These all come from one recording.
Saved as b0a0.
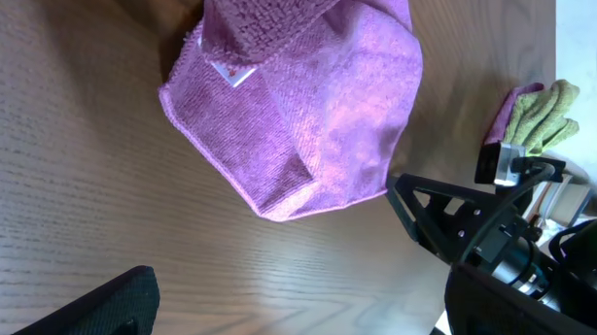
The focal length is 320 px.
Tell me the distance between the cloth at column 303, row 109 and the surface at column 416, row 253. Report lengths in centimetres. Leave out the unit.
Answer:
45.5
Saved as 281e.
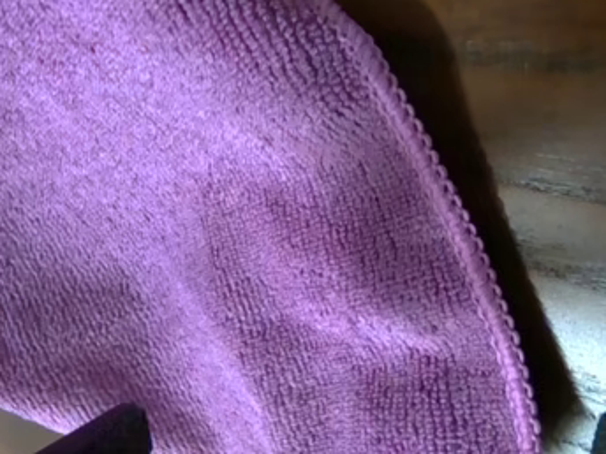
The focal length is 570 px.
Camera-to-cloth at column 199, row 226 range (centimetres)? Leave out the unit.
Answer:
14.1
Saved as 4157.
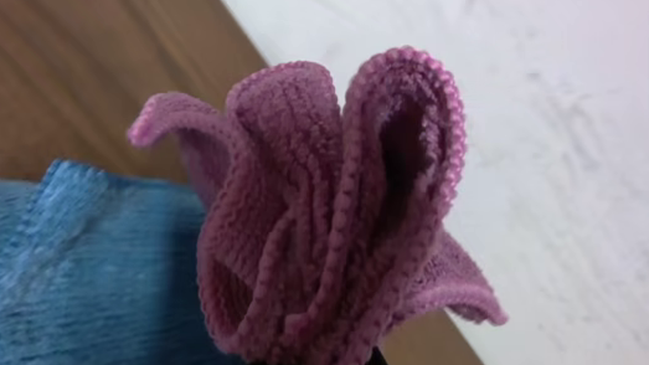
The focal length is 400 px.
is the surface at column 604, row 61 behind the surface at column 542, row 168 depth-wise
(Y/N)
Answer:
N
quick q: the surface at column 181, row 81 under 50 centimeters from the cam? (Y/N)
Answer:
Y
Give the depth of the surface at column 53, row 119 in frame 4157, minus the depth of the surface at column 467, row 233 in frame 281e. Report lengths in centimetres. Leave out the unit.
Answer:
11.1
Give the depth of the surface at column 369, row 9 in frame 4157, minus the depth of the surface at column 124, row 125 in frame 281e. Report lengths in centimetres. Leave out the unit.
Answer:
15.9
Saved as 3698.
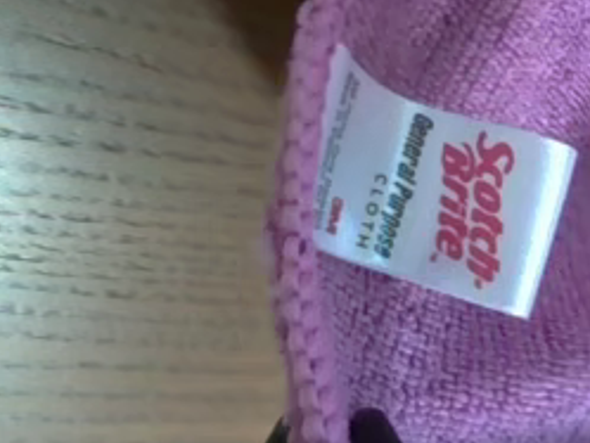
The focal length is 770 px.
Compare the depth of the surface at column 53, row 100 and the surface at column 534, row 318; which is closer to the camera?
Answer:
surface at column 53, row 100
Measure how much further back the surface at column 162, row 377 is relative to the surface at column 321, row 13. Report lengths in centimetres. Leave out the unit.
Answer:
6.3
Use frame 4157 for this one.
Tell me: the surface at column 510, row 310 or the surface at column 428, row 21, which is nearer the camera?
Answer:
surface at column 428, row 21
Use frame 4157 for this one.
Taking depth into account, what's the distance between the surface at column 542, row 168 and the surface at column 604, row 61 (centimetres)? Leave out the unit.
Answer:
7.9
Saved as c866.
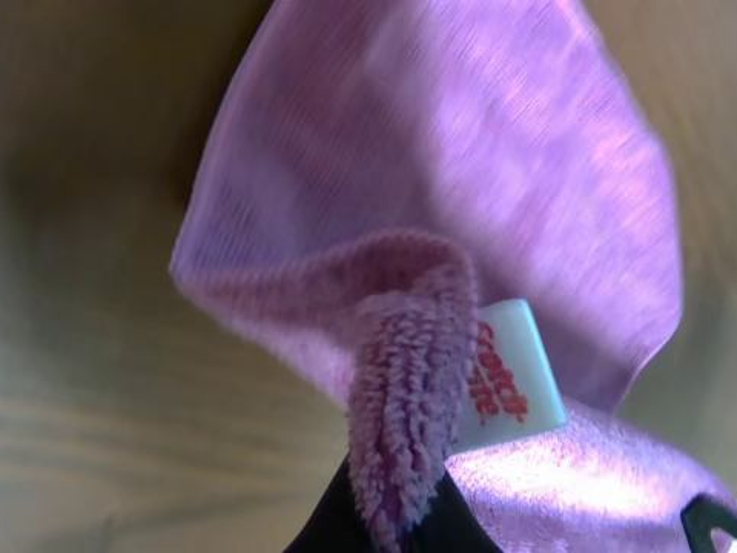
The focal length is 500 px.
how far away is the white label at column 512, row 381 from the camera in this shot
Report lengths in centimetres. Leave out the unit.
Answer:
13.0
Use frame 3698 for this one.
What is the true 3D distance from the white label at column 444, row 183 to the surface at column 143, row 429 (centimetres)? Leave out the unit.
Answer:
8.8
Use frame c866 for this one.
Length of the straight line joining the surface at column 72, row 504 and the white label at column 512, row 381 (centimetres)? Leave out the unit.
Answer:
12.5
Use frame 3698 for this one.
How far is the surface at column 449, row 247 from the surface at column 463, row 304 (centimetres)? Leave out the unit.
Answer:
1.4
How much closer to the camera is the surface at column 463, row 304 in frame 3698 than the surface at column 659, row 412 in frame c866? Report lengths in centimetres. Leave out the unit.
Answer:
28.2
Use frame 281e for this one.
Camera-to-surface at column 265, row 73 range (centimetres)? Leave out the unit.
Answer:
9.9
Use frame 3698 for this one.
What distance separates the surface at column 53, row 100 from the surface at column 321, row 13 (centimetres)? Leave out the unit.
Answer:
4.0
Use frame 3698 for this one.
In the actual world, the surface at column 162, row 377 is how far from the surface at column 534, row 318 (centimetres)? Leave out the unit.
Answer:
7.0
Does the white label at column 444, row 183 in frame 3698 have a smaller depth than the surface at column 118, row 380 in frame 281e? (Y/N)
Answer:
Y
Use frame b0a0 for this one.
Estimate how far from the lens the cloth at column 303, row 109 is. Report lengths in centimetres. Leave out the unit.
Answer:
17.3
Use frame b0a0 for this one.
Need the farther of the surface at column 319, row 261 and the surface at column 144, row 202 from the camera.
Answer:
surface at column 319, row 261
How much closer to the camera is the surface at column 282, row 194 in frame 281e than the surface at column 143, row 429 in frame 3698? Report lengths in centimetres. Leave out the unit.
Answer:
4.3
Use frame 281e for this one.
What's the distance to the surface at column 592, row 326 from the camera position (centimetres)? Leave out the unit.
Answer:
8.7
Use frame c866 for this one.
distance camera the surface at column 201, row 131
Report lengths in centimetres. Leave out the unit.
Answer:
12.9
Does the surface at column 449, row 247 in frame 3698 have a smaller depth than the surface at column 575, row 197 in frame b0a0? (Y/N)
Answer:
Y
